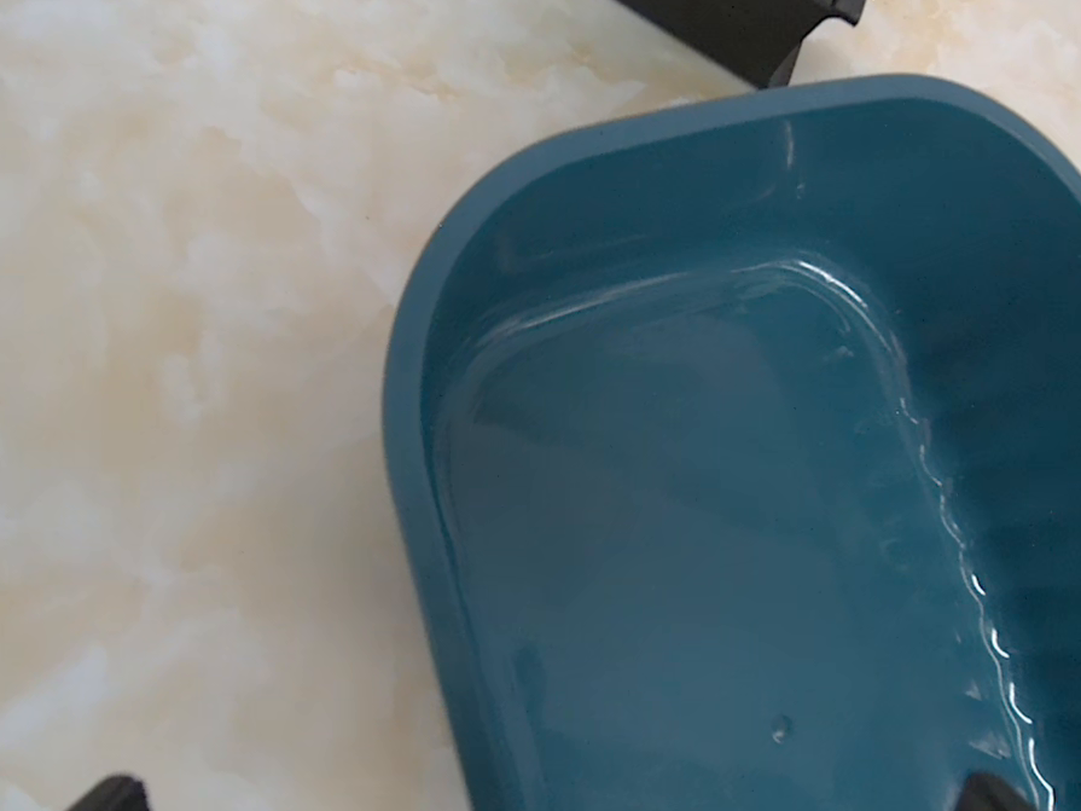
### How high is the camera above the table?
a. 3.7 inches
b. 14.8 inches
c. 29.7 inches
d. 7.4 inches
d

